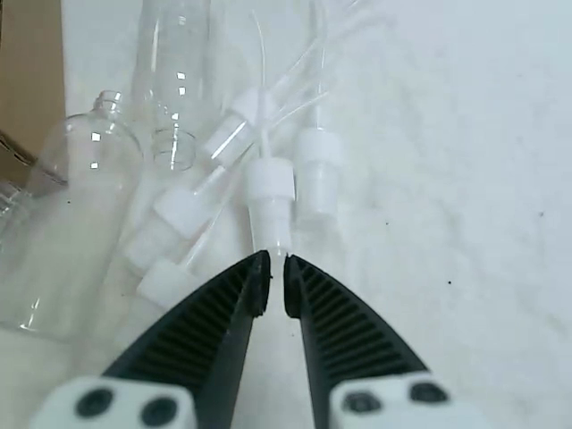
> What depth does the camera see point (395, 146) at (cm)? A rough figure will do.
About 21 centimetres.
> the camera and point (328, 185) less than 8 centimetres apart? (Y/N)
N.
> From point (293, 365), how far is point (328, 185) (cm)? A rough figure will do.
About 8 centimetres.
